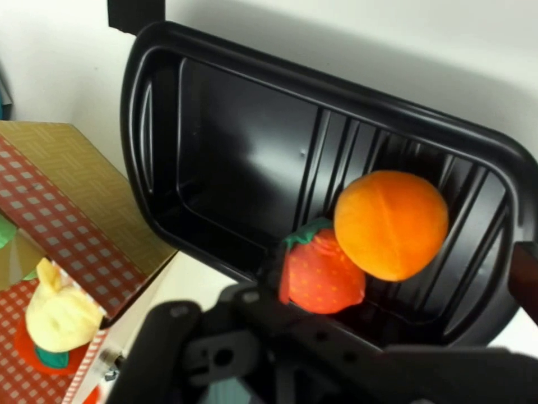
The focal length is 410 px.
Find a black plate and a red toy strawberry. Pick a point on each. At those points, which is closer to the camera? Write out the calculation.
Black plate: pixel (238, 141), depth ≈ 26.5 cm
Red toy strawberry: pixel (325, 271), depth ≈ 21.9 cm
Depths: 21.9 < 26.5
Answer: red toy strawberry
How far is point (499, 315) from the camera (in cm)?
20.3
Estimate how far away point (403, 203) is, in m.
0.189
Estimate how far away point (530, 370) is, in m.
0.090
